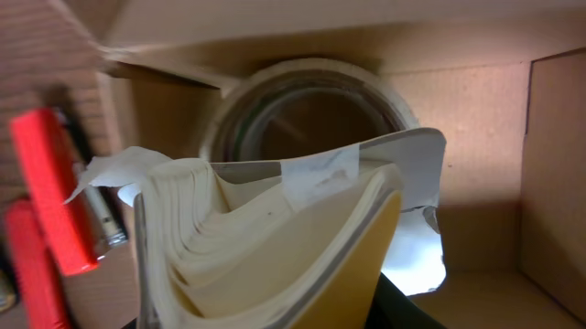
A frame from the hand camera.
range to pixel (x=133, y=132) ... 0.103 metres
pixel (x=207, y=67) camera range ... 0.126 metres
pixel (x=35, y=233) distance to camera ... 0.209 metres
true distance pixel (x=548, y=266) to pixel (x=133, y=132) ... 0.215 metres
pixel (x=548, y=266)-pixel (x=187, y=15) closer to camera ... pixel (x=187, y=15)
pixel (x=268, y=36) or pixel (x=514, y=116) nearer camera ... pixel (x=268, y=36)
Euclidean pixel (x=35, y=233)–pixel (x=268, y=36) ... 0.229 metres
